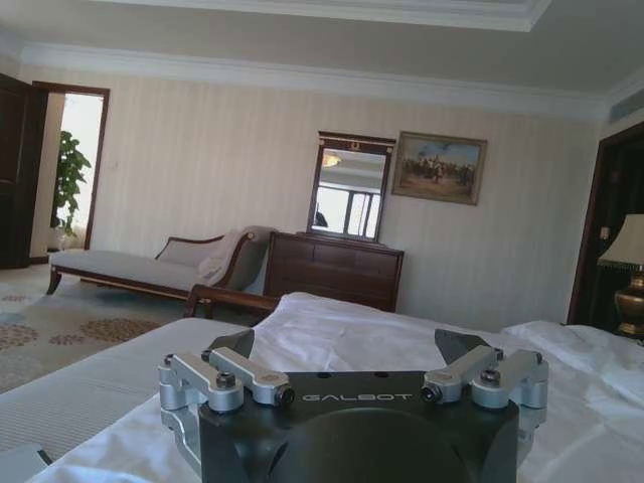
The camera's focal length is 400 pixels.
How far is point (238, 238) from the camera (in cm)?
322.5
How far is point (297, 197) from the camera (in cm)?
391.2
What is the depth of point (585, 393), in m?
1.052
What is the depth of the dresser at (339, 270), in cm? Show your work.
True size ≈ 113.8 cm
Opposite edges: (267, 261), (399, 279)
Size in pixels = √((399 - 267)² + (279 - 261)²) = 133 px
Distance from the camera = focal length × true size / size in pixels = 400 × 113.8 / 133 = 342.3 cm
